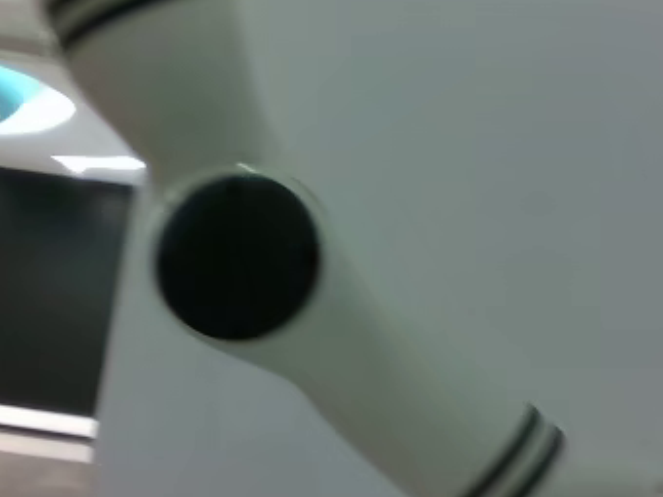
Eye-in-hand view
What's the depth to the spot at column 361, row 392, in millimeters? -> ~406 millimeters
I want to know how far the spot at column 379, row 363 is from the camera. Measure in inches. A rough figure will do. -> ~16 inches
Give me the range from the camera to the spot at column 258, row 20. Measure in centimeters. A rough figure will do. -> ~77 centimeters
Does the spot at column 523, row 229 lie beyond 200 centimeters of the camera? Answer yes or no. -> No
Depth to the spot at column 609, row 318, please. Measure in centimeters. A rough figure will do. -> ~72 centimeters
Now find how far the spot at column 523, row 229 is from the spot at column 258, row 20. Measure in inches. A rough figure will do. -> ~9 inches
